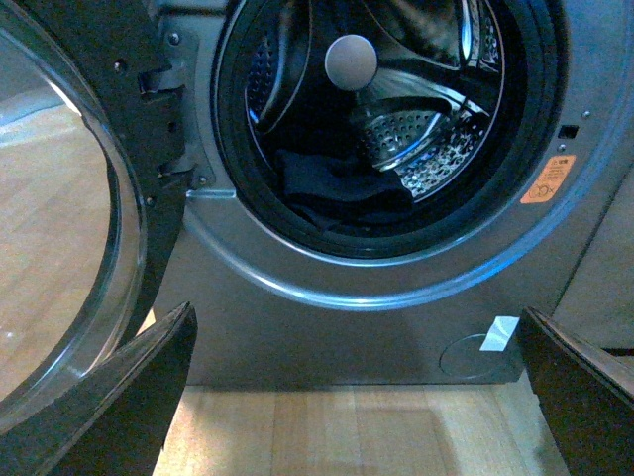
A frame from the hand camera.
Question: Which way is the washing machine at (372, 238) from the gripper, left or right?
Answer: right

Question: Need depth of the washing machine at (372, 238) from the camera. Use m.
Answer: 0.542 m

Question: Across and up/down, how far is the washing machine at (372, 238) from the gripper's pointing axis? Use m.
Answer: right 0.068 m / down 0.198 m

